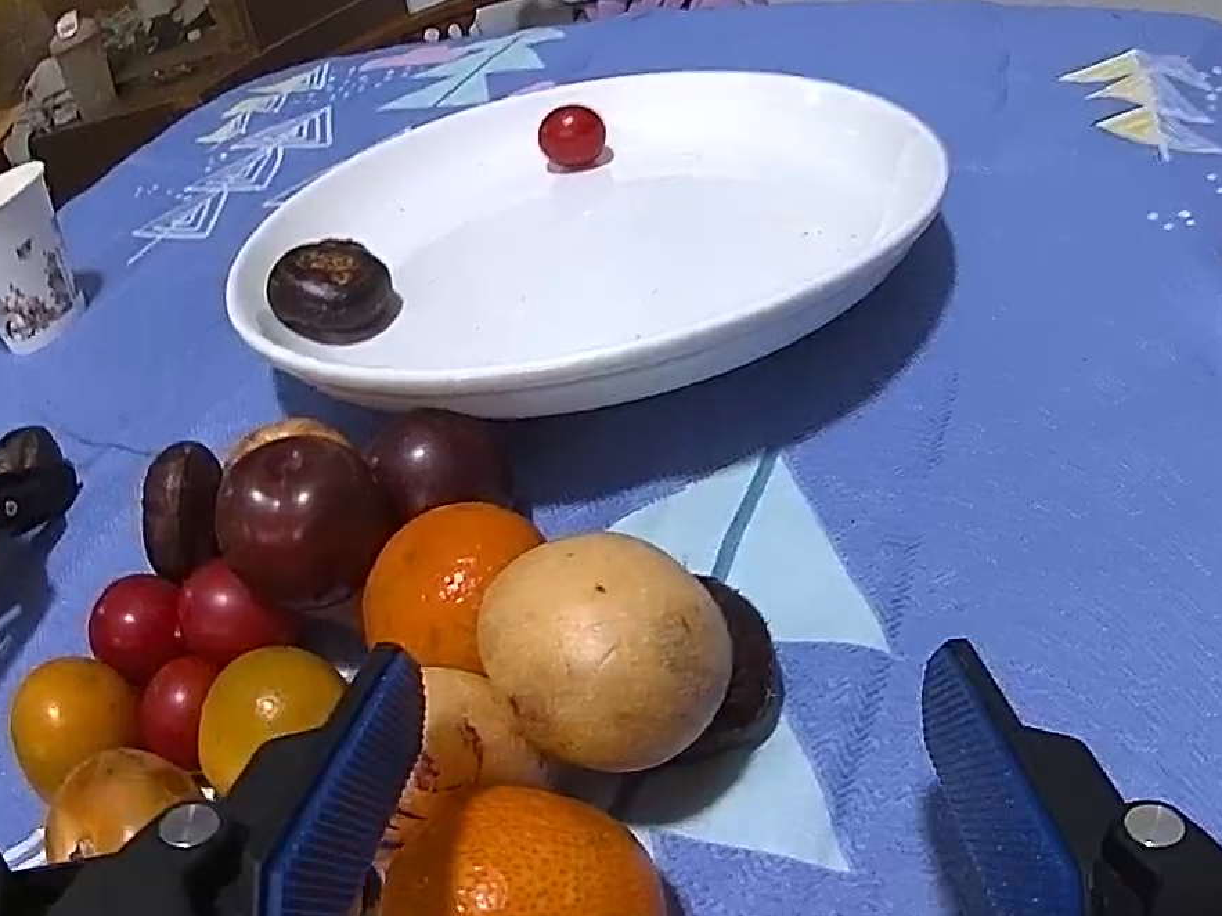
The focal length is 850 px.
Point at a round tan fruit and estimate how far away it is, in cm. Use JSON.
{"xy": [605, 642], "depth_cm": 13.2}
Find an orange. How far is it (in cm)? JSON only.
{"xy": [521, 911], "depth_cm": 10.6}
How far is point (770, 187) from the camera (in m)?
0.329
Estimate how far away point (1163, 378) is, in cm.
23.2
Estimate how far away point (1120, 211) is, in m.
0.305
